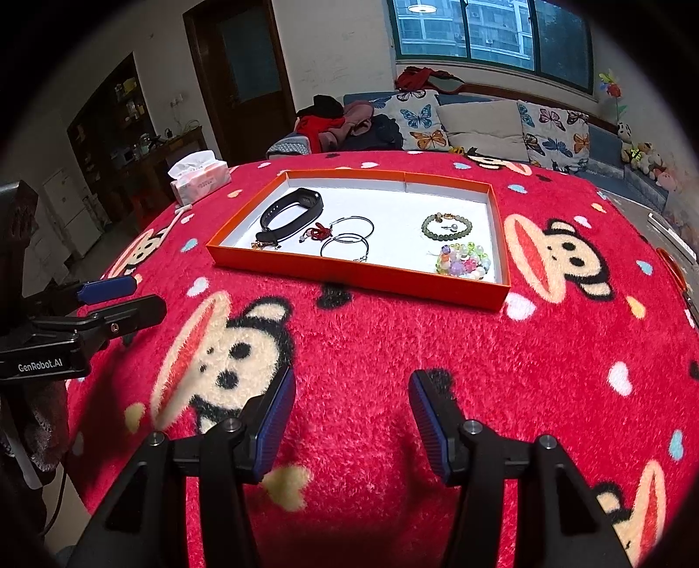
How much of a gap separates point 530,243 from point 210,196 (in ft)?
1.807

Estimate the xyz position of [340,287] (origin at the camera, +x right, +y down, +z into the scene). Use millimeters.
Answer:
(-9, -13, 236)

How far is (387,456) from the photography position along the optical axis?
0.136 m

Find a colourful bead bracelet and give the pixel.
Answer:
(463, 262)

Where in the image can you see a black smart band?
[291, 210]

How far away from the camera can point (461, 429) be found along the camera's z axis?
0.074 m

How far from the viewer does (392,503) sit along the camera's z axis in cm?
11.6

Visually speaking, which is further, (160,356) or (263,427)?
(160,356)

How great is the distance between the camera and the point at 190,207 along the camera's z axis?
0.438 meters

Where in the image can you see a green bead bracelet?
(447, 227)

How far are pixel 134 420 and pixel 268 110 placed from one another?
2.547 meters

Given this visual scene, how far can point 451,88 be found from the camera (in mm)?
1312

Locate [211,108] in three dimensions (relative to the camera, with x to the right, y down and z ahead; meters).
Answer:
(-1.252, -1.743, 1.709)

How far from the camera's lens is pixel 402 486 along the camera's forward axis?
0.401ft

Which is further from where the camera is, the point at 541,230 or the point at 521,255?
the point at 541,230

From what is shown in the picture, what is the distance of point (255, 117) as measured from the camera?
1.934m

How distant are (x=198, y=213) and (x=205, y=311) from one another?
0.907ft

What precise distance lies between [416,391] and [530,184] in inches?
16.65

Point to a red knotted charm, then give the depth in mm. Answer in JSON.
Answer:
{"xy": [318, 232], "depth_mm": 283}

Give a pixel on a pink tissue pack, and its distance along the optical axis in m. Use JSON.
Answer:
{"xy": [199, 179], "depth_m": 0.436}

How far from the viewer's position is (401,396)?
0.529 ft

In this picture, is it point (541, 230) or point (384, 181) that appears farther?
point (384, 181)

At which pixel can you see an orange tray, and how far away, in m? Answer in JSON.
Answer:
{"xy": [350, 273], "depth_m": 0.221}
